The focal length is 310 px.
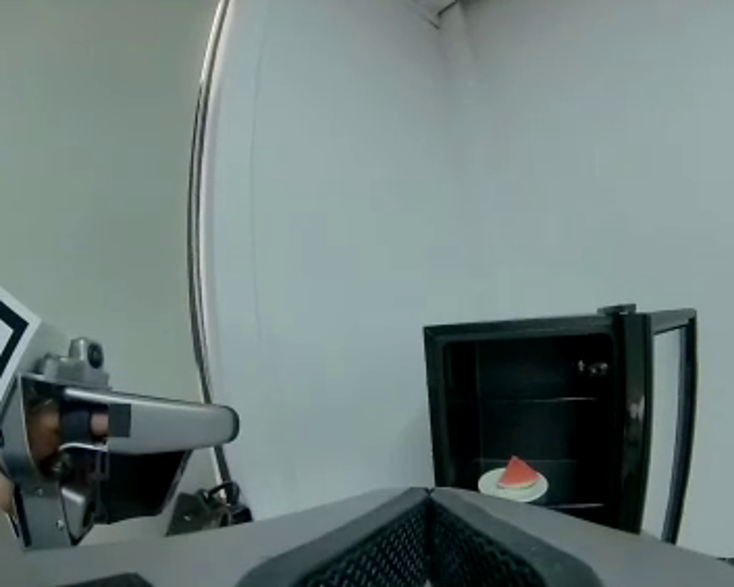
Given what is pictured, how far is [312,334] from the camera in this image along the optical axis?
2.815 ft

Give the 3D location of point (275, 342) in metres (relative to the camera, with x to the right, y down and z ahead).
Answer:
(-0.234, 0.120, 0.794)

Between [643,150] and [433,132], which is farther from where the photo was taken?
[433,132]

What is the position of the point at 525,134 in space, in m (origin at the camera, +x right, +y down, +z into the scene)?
(0.616, -0.674, 1.135)

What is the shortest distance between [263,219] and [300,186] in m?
0.156

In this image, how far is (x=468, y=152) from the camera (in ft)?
4.355

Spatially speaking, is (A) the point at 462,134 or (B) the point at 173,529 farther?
(A) the point at 462,134

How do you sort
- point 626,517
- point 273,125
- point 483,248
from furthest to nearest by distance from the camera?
1. point 483,248
2. point 273,125
3. point 626,517

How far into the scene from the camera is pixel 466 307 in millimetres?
1277

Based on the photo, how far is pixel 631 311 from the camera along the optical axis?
15.64 inches

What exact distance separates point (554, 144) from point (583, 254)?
1.485ft

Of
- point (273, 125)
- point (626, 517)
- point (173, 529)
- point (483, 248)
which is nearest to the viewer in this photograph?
point (626, 517)

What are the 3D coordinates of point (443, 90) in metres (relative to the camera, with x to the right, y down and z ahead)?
(0.333, -0.991, 1.385)

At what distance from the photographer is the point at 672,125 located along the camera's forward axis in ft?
2.278

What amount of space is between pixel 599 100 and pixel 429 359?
1.154m

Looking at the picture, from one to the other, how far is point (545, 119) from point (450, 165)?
1.456 ft

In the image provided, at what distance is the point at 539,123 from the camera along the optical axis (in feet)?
3.554

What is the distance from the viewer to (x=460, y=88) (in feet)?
4.475

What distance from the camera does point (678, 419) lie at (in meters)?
0.509

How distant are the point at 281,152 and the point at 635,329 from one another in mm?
937

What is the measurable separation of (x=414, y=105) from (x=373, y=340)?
995 mm

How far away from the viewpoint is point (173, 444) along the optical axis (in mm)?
161
